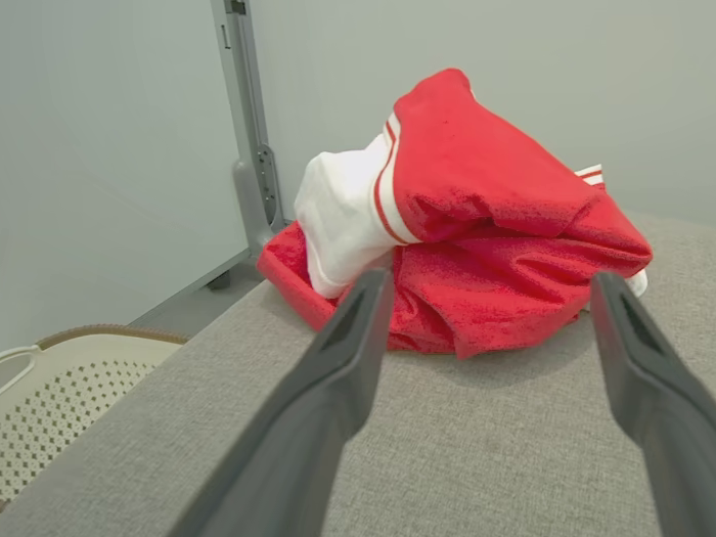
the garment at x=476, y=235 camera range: 27.4cm
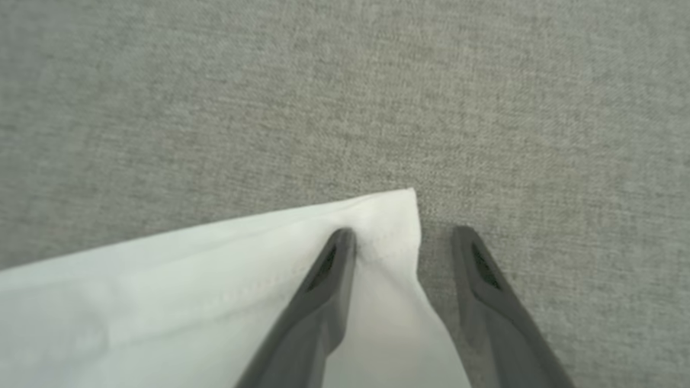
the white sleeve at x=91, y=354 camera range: 9.1cm
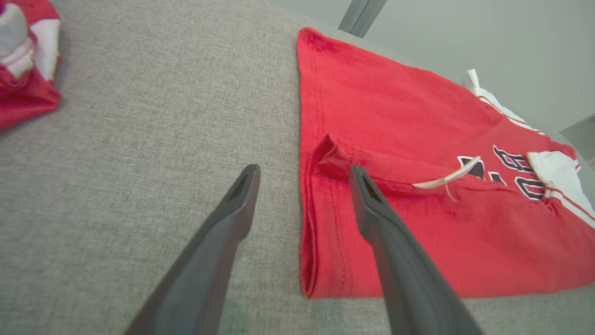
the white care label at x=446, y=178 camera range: 15.2cm
